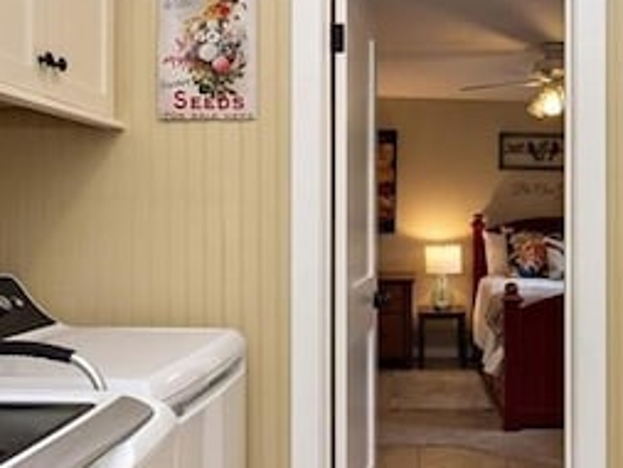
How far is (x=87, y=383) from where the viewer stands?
1.49m

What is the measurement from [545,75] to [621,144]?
124 inches

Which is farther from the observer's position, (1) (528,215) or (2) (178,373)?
(1) (528,215)

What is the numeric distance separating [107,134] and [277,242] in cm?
55

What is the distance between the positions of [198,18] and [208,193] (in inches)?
18.8

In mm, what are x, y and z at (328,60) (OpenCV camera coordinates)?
(56, -488, 2263)

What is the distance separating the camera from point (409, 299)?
634 centimetres

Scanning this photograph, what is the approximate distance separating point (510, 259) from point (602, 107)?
4151mm

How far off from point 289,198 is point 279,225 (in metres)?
0.08

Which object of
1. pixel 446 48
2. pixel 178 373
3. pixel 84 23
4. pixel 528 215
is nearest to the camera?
pixel 178 373

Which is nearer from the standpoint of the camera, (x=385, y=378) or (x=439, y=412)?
(x=439, y=412)

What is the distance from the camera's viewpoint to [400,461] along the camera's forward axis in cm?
394

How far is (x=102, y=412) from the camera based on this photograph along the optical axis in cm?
130

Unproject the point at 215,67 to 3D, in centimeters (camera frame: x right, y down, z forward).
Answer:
(-25, -46, 226)

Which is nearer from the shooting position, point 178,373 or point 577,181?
point 178,373

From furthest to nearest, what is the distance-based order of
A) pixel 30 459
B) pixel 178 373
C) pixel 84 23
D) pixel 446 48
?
pixel 446 48, pixel 84 23, pixel 178 373, pixel 30 459

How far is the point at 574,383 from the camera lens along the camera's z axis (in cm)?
212

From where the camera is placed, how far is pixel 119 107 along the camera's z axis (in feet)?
7.54

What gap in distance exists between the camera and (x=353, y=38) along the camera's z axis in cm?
244

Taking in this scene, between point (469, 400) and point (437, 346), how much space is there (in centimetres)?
139

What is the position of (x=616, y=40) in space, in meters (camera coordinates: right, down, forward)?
(0.83, -0.53, 2.09)

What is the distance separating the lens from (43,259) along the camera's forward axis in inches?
91.7

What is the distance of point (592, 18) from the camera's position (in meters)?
2.09
